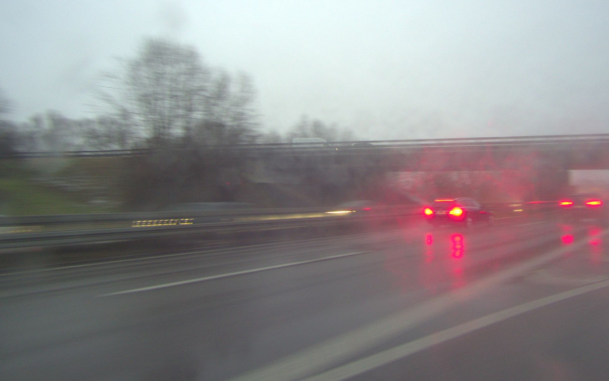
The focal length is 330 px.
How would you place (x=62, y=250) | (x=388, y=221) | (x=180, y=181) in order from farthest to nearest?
(x=180, y=181) > (x=388, y=221) > (x=62, y=250)

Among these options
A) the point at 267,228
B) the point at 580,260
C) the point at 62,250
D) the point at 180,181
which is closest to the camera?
the point at 580,260

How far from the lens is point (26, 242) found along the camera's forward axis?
26.5 feet

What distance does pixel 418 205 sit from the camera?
50.7ft

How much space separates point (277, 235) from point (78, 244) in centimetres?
631

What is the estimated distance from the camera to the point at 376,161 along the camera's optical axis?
129ft

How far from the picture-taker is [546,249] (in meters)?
8.61

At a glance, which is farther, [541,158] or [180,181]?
[541,158]

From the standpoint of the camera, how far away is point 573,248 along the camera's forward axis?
893 centimetres

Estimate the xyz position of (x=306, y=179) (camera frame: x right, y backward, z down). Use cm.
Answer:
(26, -4508, -139)

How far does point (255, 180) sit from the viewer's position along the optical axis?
40.0 meters

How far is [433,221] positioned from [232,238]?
29.5 feet

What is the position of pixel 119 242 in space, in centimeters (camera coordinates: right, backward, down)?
(-570, -1025, 153)

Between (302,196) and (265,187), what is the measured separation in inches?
185

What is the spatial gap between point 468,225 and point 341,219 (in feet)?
21.0

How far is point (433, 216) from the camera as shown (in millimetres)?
15037

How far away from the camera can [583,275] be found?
5835 millimetres

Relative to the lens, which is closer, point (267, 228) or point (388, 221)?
point (267, 228)

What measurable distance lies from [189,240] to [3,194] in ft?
101

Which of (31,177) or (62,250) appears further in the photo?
(31,177)

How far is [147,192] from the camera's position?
97.3 ft

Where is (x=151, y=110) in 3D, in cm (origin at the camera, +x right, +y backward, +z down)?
(-1551, -3376, -785)

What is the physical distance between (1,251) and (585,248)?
14753 millimetres
